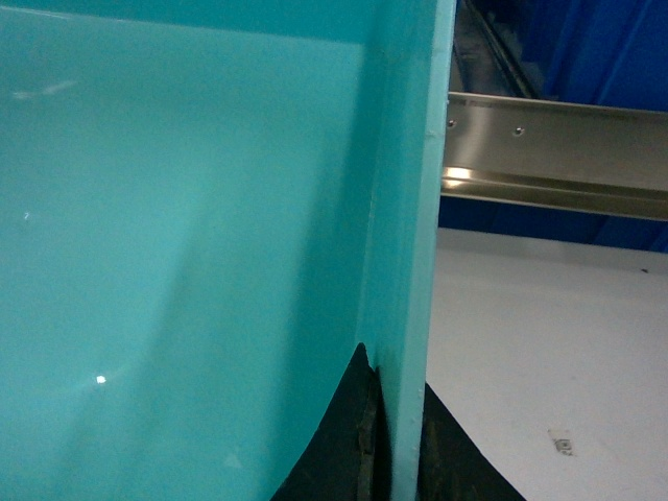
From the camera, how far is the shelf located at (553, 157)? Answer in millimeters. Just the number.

373

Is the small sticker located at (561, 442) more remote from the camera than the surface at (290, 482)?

yes

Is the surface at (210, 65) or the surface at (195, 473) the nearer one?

surface at (195, 473)

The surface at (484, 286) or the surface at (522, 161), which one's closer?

surface at (522, 161)

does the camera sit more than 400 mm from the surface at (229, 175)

no

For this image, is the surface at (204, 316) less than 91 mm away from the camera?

no

